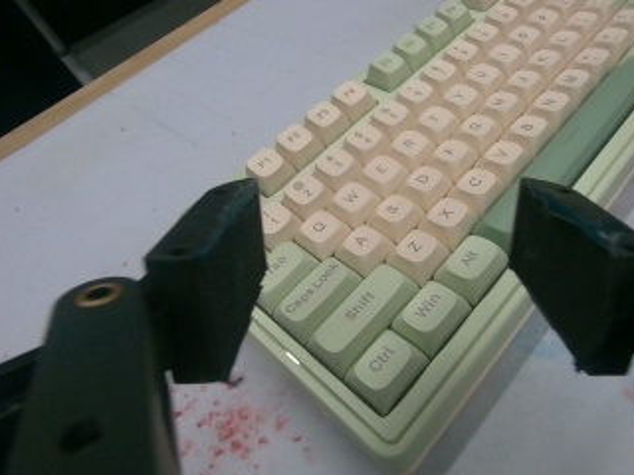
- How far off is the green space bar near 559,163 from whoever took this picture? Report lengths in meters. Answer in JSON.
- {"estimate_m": 0.168}
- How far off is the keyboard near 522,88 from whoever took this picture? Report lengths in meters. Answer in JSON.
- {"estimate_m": 0.198}
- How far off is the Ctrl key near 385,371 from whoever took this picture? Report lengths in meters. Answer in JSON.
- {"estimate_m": 0.132}
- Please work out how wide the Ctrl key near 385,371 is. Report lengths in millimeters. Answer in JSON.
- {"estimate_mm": 22}
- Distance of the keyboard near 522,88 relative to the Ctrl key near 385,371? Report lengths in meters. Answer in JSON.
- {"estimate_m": 0.144}
